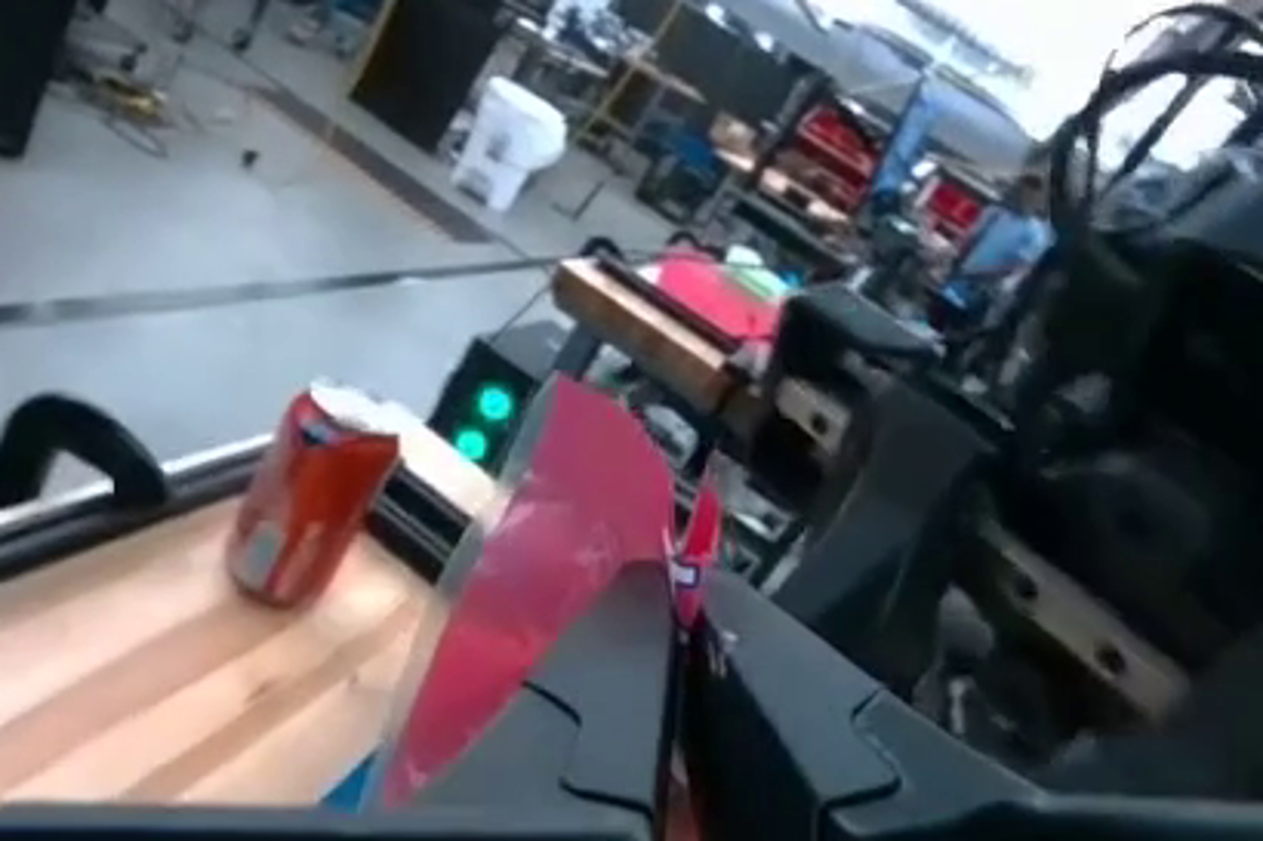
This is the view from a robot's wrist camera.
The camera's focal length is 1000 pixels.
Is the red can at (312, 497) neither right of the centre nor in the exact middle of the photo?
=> Yes.
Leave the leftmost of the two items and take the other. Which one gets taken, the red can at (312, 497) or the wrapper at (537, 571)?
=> The wrapper.
